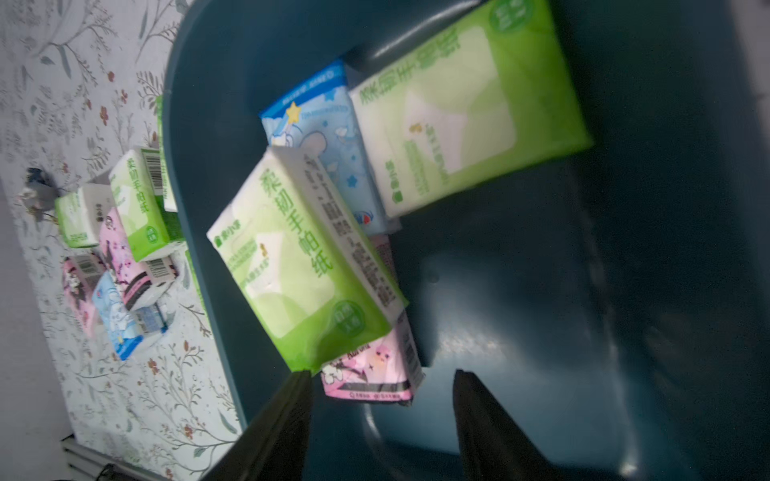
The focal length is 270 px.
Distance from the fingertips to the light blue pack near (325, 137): 9.7 cm.
